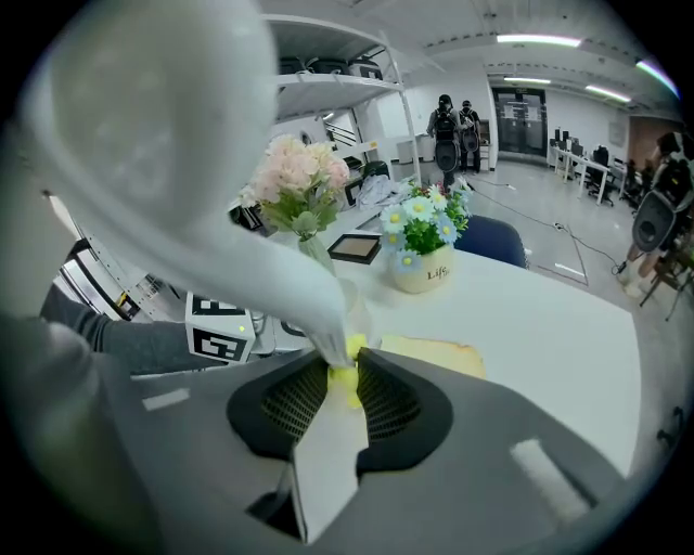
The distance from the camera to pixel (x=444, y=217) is 0.189 metres.
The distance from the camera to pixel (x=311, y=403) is 0.090 metres.
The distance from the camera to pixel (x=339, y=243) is 0.492 metres.
